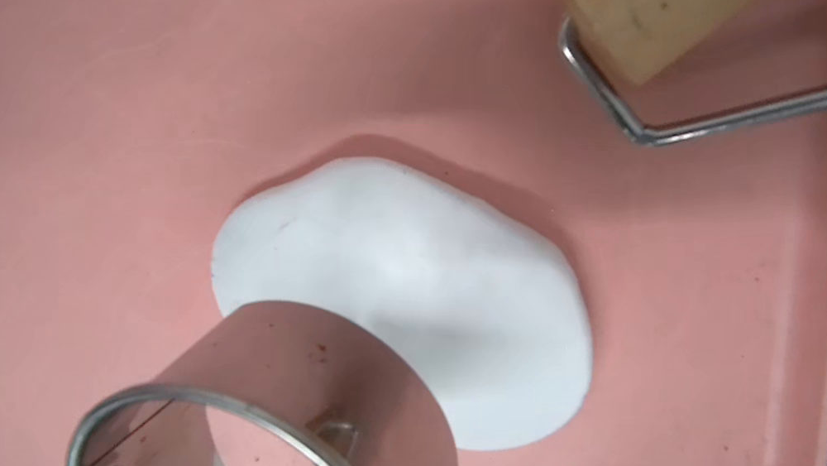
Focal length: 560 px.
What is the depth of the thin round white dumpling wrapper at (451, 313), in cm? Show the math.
Real size ≈ 10.8 cm
Edges: (249, 198), (587, 390)
Apparent size = sqrt((587 - 249)^2 + (390 - 198)^2) = 389 px
Distance = focal length * real size / apparent size = 560 * 10.8 / 389 = 15.5 cm
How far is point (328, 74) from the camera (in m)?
0.15
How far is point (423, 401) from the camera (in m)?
0.11
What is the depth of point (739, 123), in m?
0.12
